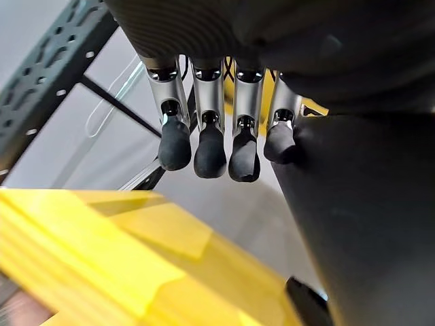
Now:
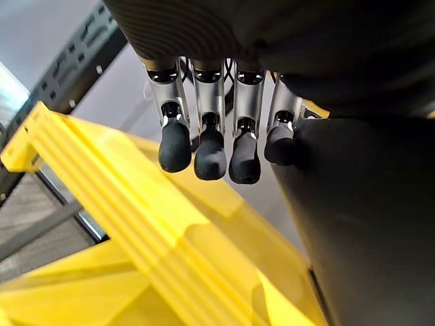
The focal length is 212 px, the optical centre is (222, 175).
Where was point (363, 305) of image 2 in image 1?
on the gripper
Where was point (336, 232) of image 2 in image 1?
on the gripper
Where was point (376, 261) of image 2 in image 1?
on the gripper
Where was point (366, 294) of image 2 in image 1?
on the gripper
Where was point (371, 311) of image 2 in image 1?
on the gripper
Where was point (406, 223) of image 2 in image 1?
on the gripper
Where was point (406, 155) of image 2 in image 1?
on the gripper
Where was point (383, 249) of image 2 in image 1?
on the gripper
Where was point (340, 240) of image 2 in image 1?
on the gripper
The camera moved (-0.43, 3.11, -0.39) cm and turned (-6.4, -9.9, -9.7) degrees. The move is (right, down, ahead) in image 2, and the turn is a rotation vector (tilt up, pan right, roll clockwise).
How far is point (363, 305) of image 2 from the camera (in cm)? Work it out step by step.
In image 1: it moves with the camera, so can't triangulate
Depth ≈ 6.6 cm
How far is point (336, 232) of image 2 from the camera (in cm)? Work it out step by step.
In image 1: it moves with the camera, so can't triangulate
Depth ≈ 8.1 cm
